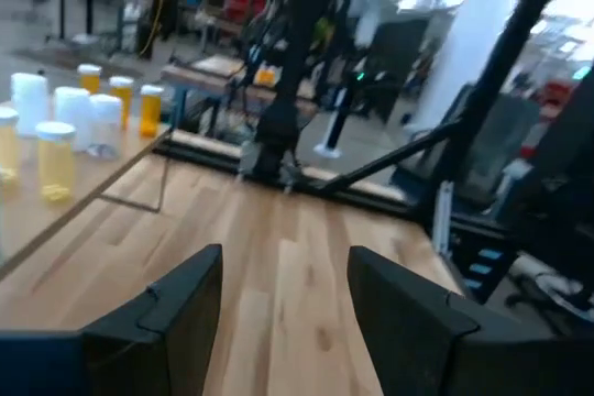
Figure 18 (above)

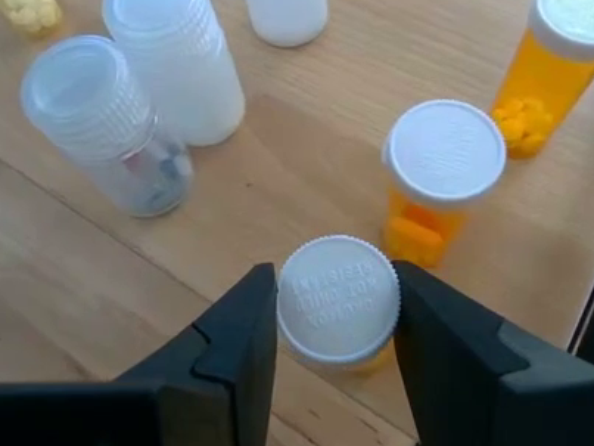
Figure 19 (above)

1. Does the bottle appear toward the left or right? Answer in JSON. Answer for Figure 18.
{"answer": "left"}
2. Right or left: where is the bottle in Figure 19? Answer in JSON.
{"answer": "left"}
